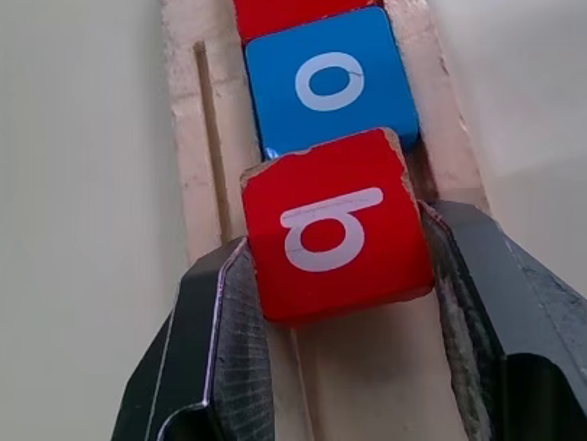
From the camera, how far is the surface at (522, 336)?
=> around 6.2cm
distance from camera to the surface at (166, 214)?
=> around 12.2cm
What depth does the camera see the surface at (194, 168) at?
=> around 12.0cm
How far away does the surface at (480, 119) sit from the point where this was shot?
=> around 12.1cm
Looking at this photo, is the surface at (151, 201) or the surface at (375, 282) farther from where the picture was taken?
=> the surface at (151, 201)
